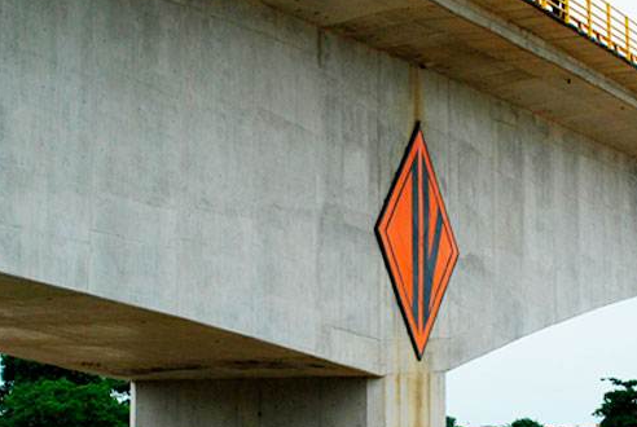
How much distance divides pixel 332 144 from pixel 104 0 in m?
5.23

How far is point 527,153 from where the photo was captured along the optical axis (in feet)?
89.9

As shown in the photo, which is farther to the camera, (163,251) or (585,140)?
(585,140)

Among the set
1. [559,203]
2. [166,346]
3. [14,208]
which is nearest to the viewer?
[14,208]

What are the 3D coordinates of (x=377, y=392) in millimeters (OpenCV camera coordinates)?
(923, 2808, 21455)

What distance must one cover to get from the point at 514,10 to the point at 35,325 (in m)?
9.56

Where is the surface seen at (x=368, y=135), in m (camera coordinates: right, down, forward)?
(0.81, -1.26, 22.19)

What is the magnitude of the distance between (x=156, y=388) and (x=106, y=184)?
7.04m

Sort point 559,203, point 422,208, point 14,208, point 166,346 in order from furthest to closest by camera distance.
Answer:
point 559,203 > point 422,208 > point 166,346 > point 14,208

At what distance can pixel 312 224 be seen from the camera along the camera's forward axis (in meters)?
20.5

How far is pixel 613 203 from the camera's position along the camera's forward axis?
31.3 m

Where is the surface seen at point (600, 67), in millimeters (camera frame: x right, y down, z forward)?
(5466, -2830, 26517)

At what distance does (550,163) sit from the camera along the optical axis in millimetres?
28356

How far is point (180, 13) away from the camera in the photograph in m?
18.4

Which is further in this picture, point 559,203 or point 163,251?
point 559,203

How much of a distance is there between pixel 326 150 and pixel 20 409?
61.9 m

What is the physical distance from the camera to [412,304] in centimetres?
2274

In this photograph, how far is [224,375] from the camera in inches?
865

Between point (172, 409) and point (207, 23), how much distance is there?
6942mm

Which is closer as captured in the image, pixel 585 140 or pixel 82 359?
pixel 82 359

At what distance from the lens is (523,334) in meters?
26.6

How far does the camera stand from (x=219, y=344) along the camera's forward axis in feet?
63.7

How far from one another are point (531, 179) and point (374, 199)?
6.41 metres
